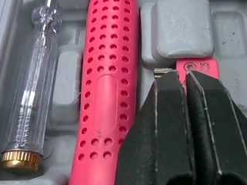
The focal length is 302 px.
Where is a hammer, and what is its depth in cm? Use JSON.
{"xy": [101, 100], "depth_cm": 10.5}
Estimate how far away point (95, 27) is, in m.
0.120
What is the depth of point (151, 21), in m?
0.125
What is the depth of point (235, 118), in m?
0.070
